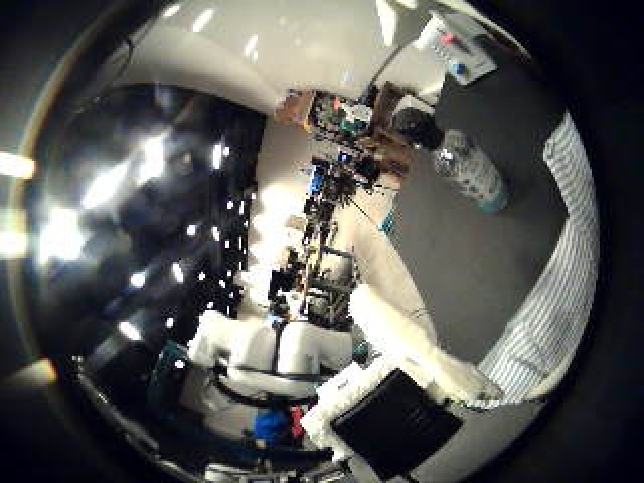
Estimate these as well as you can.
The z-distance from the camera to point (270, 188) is 601.6 centimetres.
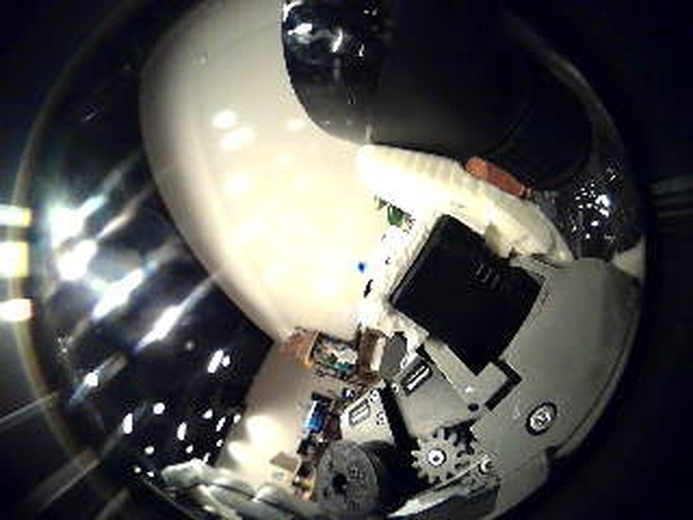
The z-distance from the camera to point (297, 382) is 469.2 centimetres.
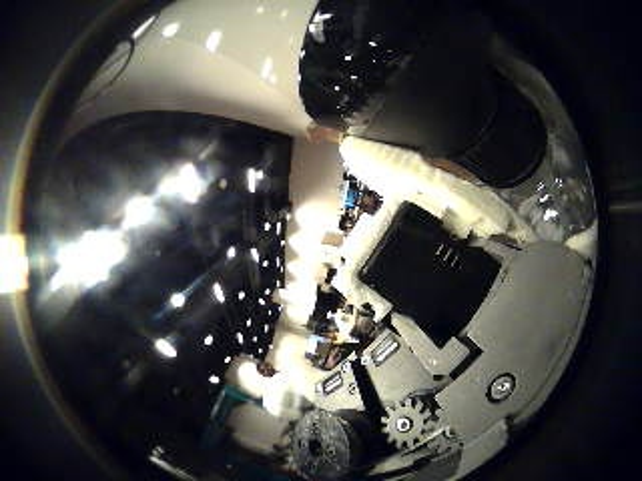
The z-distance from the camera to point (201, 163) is 243.4 centimetres.
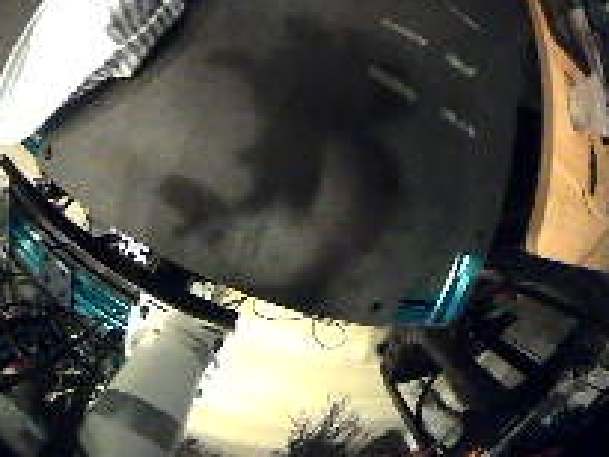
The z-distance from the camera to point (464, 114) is 18.1 centimetres.
